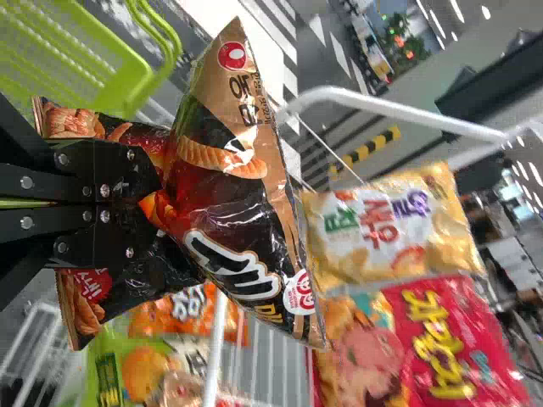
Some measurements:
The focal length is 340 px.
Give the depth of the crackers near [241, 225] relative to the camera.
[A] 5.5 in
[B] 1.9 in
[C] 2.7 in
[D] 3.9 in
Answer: A
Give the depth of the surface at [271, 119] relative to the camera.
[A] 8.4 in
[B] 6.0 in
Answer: B
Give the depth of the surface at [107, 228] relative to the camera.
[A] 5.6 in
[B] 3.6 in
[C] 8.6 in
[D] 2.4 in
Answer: A
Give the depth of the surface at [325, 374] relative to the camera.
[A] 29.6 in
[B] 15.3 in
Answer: B
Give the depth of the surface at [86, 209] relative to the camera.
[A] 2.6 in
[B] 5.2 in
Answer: B
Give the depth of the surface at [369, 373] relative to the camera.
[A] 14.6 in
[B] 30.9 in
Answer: A
